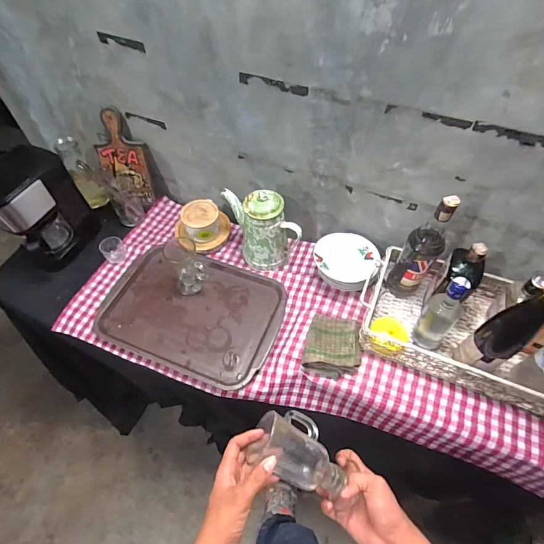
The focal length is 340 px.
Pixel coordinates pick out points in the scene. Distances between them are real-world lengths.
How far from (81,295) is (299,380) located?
616mm

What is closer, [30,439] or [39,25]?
[39,25]

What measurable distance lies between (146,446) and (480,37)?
5.095 ft

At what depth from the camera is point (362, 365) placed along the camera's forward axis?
754mm

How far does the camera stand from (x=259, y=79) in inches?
27.46

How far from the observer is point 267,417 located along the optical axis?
50.1 centimetres

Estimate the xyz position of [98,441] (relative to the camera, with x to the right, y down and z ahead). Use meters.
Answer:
(-0.696, 0.681, 1.377)

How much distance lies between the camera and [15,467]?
1.283 m

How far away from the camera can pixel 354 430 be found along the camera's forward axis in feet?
4.554

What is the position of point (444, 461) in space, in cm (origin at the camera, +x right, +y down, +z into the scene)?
(61.3, 67.4, 122.1)

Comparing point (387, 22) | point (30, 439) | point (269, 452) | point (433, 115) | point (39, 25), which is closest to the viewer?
point (269, 452)

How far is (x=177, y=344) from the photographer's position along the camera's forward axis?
2.697 ft

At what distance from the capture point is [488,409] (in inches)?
27.55

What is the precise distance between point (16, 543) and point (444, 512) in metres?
1.485

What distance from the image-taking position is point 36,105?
1.100 metres

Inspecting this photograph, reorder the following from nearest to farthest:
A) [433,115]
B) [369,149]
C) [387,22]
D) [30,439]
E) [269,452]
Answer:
[269,452]
[387,22]
[433,115]
[369,149]
[30,439]

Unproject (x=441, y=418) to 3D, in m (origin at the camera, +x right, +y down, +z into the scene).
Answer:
(0.340, 0.293, 0.688)

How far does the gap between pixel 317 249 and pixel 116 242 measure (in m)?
0.586

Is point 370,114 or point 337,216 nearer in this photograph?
point 370,114

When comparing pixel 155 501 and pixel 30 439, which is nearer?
pixel 155 501

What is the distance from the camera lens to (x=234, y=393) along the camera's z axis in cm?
76.0

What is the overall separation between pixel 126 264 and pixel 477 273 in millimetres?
877

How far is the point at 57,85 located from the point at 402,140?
38.30 inches
